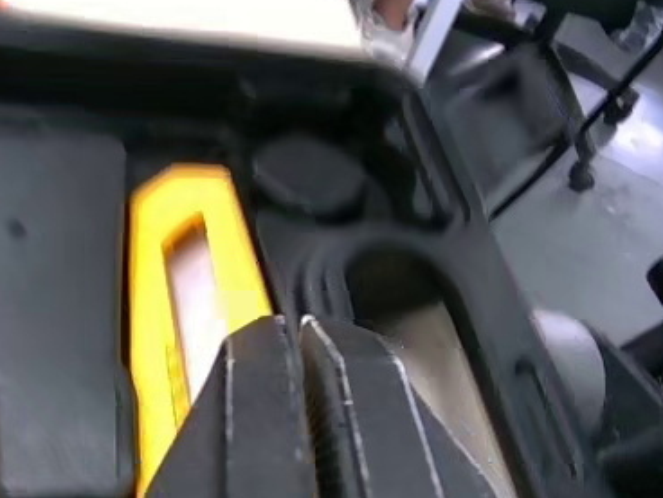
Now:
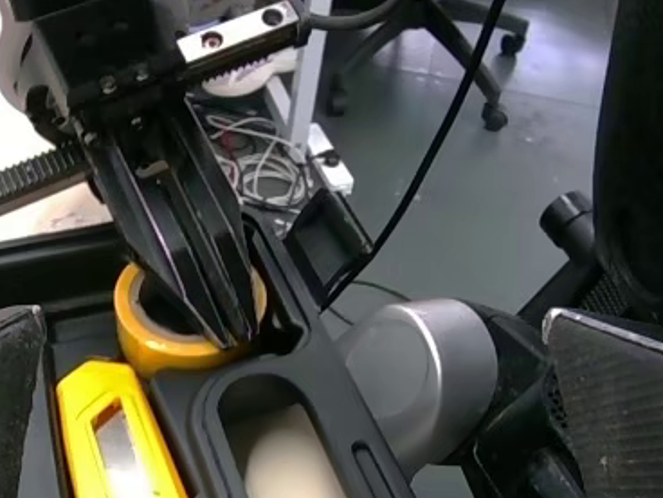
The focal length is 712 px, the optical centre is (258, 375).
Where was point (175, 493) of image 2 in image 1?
hidden
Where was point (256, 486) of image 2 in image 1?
hidden
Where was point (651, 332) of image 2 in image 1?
on the gripper
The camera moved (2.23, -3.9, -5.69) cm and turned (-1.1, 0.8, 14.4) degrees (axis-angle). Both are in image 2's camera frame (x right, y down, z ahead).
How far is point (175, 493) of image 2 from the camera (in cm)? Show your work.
In image 1: hidden, so can't triangulate
Estimated depth ≈ 20.1 cm
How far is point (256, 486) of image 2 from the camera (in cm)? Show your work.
In image 1: hidden, so can't triangulate
Estimated depth ≈ 21.1 cm
